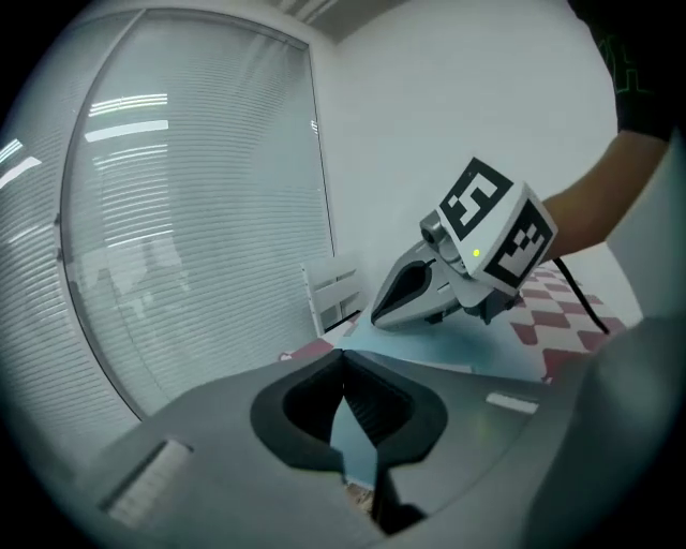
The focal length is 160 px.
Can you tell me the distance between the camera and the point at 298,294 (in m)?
0.70

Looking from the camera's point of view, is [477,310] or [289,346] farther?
[289,346]

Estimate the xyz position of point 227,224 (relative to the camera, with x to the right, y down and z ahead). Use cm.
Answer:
(-38.7, -16.4, 47.5)

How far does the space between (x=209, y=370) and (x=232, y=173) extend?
0.72 metres

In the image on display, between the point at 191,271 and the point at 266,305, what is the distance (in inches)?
11.62

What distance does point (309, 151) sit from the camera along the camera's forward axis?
666mm

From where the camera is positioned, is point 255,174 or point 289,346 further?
point 289,346

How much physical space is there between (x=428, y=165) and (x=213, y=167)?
2.814 feet

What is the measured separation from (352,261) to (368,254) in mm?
93

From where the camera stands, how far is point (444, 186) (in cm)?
59.2

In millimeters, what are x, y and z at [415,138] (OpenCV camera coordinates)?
(348, -631, 593)

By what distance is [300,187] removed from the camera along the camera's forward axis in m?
0.66

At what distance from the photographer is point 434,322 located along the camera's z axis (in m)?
0.15

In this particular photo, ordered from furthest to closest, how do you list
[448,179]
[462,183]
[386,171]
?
[386,171], [448,179], [462,183]

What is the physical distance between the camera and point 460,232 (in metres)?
0.10

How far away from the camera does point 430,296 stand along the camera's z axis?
5.32 inches

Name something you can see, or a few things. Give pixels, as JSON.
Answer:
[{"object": "folder", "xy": [449, 349]}]

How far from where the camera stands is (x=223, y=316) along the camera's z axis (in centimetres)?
48.5
